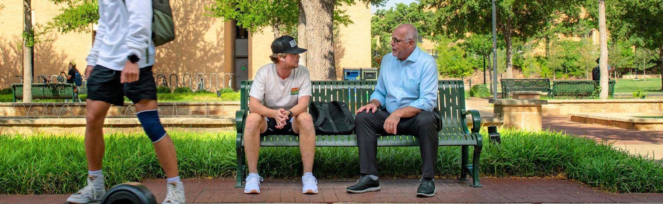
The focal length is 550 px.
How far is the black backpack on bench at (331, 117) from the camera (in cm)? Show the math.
Endpoints: (312, 117), (353, 117)
True span: about 35.9 cm
Span in the image = 353 - 312 = 41 px
Depth = focal length * true span / span in the image = 550 * 35.9 / 41 = 481.6 cm
